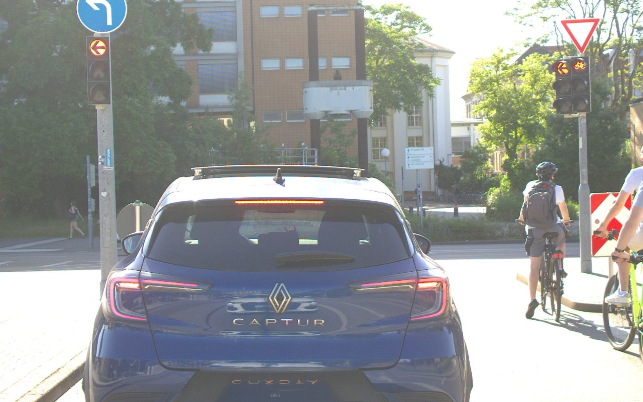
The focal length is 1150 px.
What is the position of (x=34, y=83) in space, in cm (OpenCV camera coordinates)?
(-1256, -496, 5058)

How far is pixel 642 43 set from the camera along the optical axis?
6909cm

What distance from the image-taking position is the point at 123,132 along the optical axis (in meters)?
52.5

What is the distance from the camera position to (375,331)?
4916 millimetres

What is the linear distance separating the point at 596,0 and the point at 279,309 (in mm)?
68500

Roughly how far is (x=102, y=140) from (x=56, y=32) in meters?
13.7

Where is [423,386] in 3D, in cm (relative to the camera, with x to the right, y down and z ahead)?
(44, 80, 489)

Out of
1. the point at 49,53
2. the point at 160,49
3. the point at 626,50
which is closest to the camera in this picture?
the point at 49,53

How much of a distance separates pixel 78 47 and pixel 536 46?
1206 inches

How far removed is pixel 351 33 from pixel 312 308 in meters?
75.7

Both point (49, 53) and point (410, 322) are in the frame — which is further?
point (49, 53)

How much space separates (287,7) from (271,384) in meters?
76.0

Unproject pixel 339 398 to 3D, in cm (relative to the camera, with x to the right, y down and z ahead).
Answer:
(9, 85, 486)

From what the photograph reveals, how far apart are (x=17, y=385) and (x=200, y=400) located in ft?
11.8

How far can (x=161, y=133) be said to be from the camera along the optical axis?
6355cm

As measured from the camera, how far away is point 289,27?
79.5m

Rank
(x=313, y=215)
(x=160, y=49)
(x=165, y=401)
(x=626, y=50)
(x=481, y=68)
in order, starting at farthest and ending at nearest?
(x=481, y=68)
(x=626, y=50)
(x=160, y=49)
(x=313, y=215)
(x=165, y=401)

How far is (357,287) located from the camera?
4.95m

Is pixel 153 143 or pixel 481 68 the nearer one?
pixel 153 143

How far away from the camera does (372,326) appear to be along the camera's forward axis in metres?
4.91

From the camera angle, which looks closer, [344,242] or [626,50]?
[344,242]

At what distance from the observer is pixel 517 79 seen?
77893mm

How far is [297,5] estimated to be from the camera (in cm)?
7957
